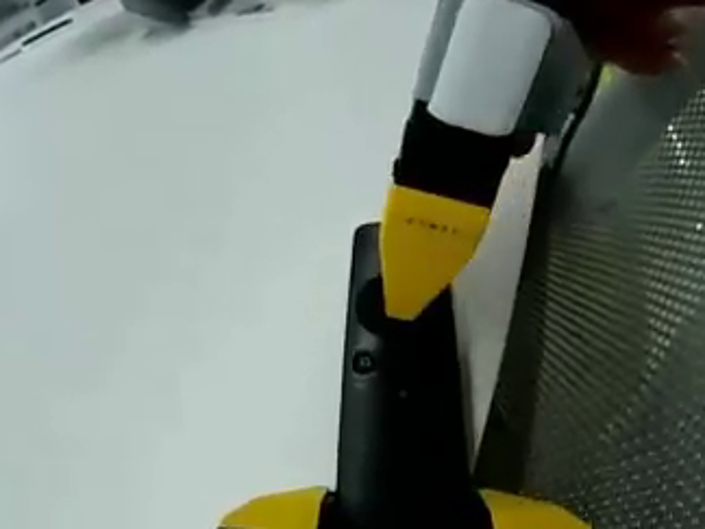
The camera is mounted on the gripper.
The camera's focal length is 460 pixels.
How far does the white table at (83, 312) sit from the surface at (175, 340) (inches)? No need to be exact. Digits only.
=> 2
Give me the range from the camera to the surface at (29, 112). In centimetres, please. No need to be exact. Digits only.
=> 39
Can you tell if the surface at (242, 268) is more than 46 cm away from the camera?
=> No.
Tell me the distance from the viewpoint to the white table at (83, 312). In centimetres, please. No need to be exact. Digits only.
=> 19
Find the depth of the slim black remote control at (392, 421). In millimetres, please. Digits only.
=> 117
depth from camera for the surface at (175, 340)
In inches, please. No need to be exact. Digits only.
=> 7
